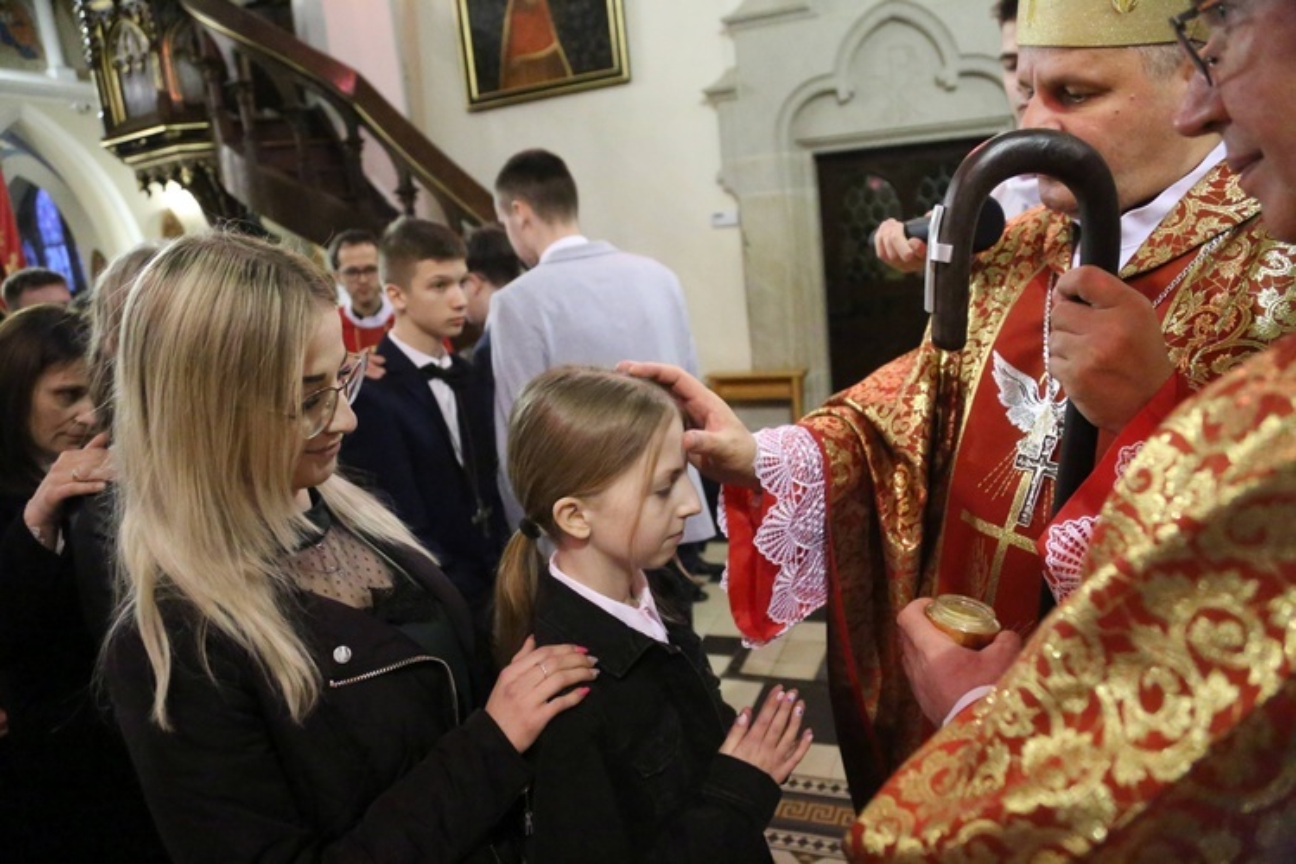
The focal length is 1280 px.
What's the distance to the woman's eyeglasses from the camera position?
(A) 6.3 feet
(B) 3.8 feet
(B)

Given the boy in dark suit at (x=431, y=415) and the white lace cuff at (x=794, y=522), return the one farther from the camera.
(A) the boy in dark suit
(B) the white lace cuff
(A)

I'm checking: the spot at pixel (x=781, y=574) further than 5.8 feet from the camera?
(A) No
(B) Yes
(A)

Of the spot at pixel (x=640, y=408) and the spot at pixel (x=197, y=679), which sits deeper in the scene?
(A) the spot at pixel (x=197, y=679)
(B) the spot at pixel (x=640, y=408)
(B)

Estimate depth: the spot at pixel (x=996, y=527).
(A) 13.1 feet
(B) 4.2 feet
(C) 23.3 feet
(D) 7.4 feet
(B)

